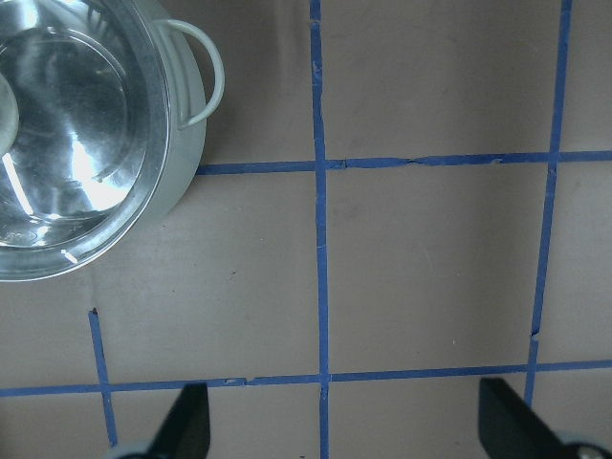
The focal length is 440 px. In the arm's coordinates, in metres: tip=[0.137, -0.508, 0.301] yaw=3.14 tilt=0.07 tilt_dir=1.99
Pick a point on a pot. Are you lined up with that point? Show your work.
Pot: at (105, 110)
Spot straight below the gripper: (311, 234)
Gap right in the image: about -0.178 m
Gap up in the image: about 0.125 m
Image right, in the arm's axes = (cos(yaw), sin(yaw)) = (cos(3.14), sin(3.14)) = (-1.000, 0.002)
Image up, in the arm's axes = (-sin(yaw), cos(yaw)) = (-0.002, -1.000)
Move = gap right * image right + gap up * image up = -0.178 * (-1.000, 0.002) + 0.125 * (-0.002, -1.000) = (0.178, -0.125) m
Goal = tip + move = (0.137, -0.508) + (0.178, -0.125) = (0.315, -0.633) m
Length of the move = sqrt(0.178^2 + (-0.125)^2) = 0.218 m
Lined up (within 0.02 m)? 0.218 >= 0.02, so no
